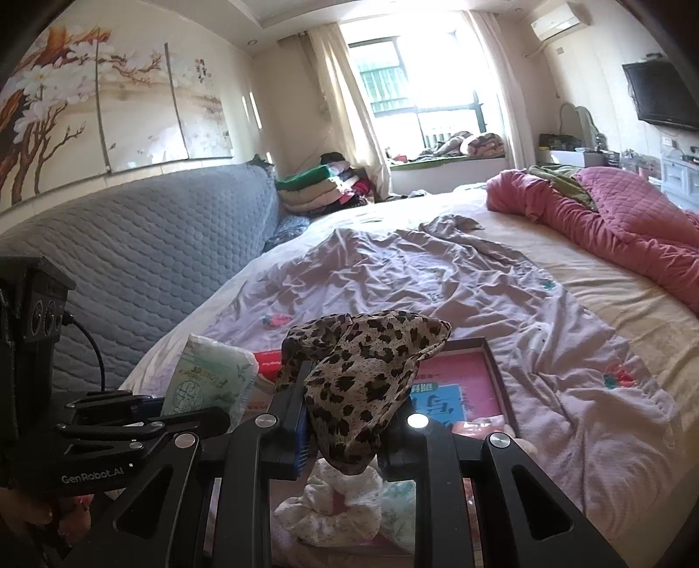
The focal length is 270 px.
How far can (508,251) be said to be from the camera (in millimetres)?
645

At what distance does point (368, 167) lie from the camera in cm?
250.4

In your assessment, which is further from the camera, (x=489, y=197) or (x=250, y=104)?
(x=250, y=104)

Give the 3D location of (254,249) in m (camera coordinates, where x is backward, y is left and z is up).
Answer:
(-1.424, 0.496, 0.274)

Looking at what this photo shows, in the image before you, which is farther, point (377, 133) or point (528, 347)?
point (377, 133)

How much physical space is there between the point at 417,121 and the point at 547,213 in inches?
118.85

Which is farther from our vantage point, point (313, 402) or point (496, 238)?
point (496, 238)

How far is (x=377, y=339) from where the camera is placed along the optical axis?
106mm

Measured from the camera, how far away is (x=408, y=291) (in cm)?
62.0

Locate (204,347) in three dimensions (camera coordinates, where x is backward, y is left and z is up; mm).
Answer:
(-155, 90, -31)

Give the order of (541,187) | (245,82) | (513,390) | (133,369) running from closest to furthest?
(513,390) < (133,369) < (541,187) < (245,82)

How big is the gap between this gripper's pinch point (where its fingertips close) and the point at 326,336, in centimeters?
2.1

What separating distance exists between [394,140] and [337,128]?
109.1cm

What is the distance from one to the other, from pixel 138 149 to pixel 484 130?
12.546 feet

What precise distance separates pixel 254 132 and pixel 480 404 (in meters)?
2.73

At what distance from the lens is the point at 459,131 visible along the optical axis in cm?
276.0

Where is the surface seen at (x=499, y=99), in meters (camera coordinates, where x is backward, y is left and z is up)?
(-2.005, -1.724, 2.214)

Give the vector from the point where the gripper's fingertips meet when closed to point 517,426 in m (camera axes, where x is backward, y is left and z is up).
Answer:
(-0.099, -0.190, -0.103)

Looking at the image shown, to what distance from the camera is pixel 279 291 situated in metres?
0.78

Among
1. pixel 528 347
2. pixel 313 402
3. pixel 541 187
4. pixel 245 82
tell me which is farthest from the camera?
pixel 245 82

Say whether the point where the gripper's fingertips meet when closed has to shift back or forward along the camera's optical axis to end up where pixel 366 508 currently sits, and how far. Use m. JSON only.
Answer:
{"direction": "forward", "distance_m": 0.041}

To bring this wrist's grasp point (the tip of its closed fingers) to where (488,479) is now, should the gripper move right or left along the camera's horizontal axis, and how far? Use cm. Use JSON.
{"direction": "right", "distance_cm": 3.9}

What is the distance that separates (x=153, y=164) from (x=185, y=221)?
46.0cm

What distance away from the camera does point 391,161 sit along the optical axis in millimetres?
2870

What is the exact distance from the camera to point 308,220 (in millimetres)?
1808

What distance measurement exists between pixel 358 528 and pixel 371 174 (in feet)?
9.10

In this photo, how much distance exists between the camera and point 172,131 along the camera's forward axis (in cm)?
108.6
